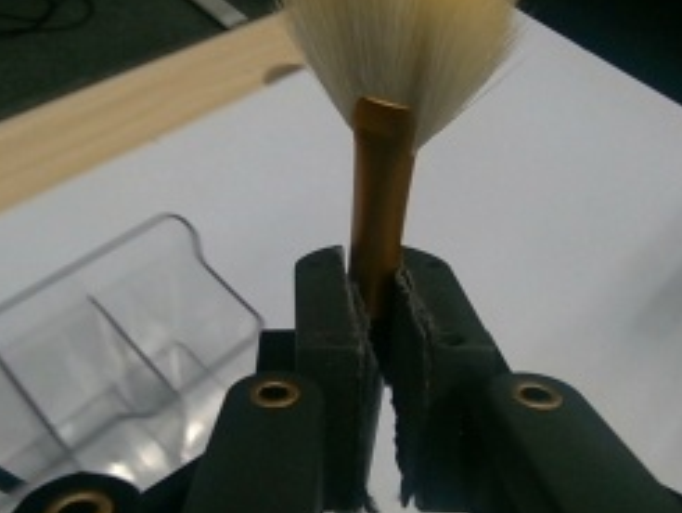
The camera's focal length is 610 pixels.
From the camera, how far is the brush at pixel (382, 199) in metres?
0.093
